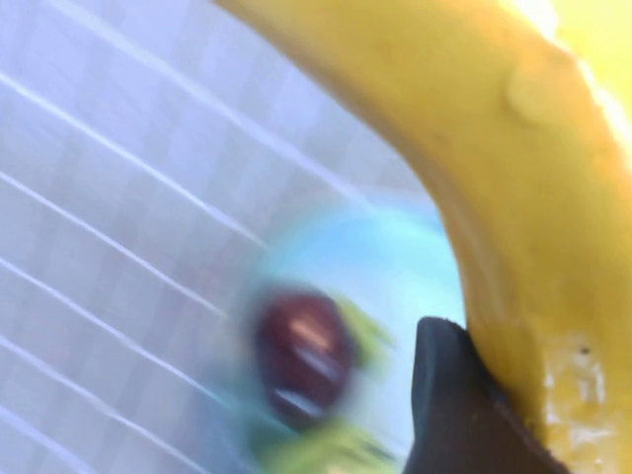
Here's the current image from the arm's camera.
For pixel (272, 364) and pixel (158, 275), whose distance to the camera is larger? Reply in plain English.
The farther one is pixel (158, 275).
Find a banana and give the pixel. Not visible? Then just say "null".
(514, 197)
